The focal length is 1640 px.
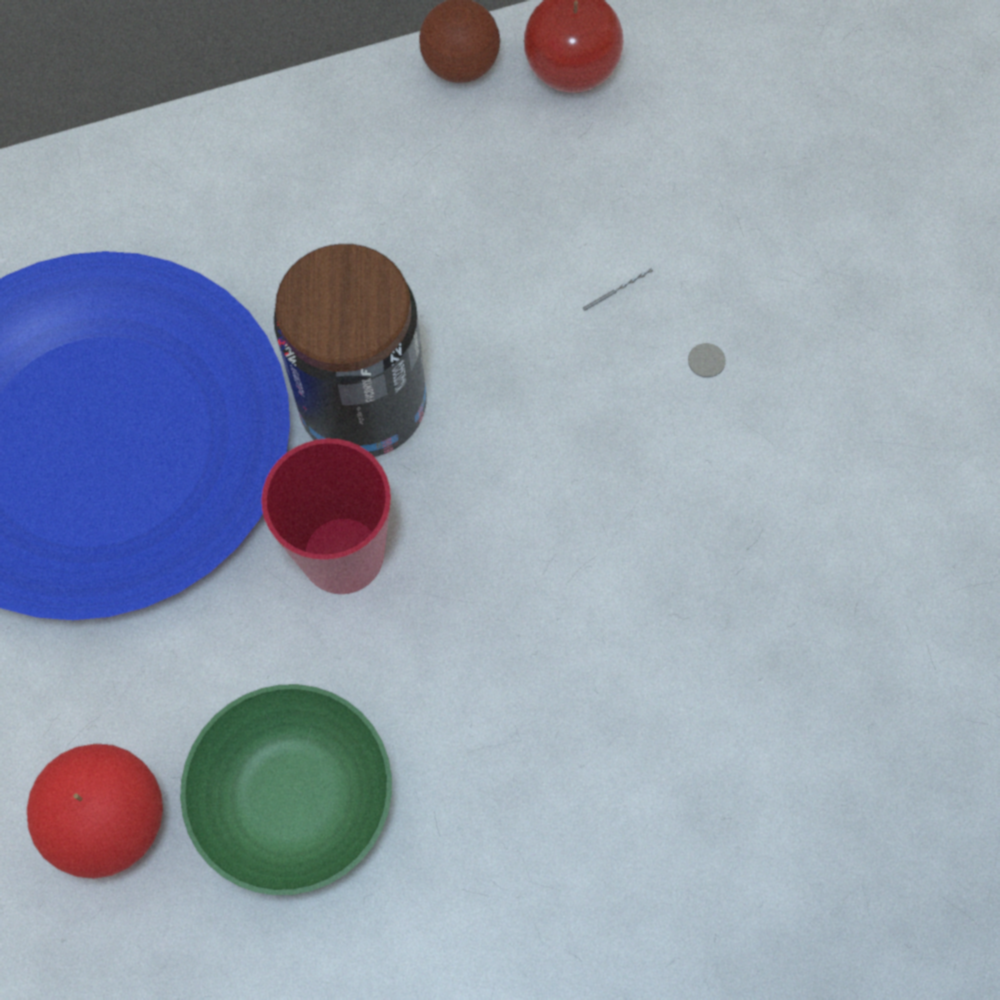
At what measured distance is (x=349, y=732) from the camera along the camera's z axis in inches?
38.57

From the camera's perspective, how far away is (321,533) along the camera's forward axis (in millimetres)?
1038

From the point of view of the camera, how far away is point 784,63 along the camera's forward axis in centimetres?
116.6

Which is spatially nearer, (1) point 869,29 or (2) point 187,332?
(2) point 187,332

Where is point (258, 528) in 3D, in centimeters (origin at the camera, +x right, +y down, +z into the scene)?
(-15.4, 1.8, 104.3)

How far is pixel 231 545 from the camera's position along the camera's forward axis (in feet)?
3.33

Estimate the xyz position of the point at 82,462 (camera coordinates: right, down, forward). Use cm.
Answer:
(-26.9, -2.4, 105.5)

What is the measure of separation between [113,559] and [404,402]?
0.21m

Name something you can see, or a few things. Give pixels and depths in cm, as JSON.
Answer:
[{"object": "bowl", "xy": [286, 789], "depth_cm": 98.0}, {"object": "coin", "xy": [706, 360], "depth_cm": 108.1}]

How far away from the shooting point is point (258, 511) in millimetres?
1022

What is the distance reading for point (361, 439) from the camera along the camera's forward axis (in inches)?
40.31

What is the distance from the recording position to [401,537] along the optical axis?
104.1 centimetres

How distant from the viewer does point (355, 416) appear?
0.99 m

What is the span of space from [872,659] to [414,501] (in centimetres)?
30.3

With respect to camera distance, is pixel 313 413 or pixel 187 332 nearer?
pixel 313 413

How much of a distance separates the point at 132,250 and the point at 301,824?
16.19 inches

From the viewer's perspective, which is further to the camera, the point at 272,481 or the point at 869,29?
the point at 869,29

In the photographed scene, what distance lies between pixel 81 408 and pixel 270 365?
0.13 m
